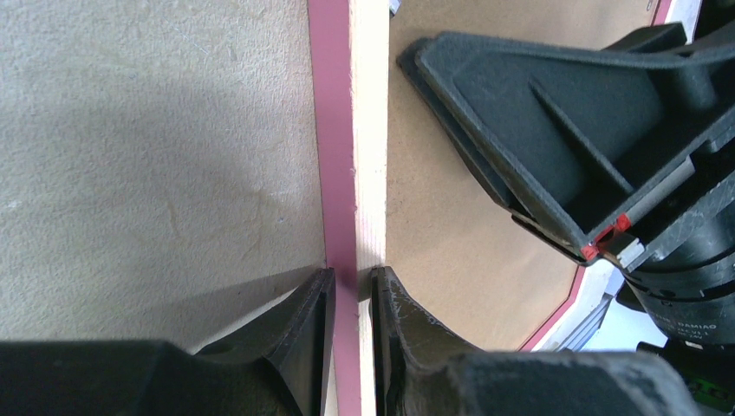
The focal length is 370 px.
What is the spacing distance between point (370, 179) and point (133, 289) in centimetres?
7.9

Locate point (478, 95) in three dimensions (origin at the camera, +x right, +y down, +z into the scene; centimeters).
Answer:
(3.2, -3.5, 11.3)

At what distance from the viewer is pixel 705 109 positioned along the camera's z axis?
0.12 metres

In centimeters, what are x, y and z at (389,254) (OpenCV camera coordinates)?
(0.8, 2.0, 17.6)

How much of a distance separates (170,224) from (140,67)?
0.04 metres

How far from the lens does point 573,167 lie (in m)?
0.12

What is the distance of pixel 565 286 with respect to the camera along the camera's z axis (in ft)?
1.34

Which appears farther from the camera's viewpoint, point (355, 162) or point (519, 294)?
point (519, 294)

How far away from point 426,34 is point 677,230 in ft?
0.37

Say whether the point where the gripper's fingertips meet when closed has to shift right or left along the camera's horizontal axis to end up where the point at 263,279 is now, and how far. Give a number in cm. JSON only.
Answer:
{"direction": "left", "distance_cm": 3.2}

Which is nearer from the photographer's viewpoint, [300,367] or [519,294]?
[300,367]

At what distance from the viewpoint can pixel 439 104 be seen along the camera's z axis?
138 millimetres

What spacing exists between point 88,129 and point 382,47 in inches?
3.15

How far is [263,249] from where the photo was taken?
0.13 m

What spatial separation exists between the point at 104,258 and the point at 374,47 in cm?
9.5

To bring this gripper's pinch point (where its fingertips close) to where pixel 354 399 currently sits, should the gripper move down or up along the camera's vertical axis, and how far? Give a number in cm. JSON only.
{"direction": "down", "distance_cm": 6.5}

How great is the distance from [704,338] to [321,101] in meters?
0.21

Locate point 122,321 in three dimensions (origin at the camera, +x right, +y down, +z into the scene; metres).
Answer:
(-0.072, 0.032, 0.106)

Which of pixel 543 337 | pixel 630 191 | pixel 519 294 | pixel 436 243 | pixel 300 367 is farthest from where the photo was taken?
pixel 543 337

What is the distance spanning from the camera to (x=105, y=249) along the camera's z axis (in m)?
0.10

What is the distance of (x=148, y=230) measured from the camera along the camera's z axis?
0.10m

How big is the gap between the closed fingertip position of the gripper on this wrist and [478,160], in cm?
6.8

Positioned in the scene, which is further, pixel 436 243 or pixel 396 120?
pixel 436 243

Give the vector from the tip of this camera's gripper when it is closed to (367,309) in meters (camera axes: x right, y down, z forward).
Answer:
(0.006, 0.016, 0.007)

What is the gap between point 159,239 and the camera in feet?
0.35

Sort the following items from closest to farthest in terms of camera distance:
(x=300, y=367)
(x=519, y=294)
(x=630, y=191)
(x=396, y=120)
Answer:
(x=300, y=367), (x=630, y=191), (x=396, y=120), (x=519, y=294)

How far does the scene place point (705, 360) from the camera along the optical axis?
188 mm
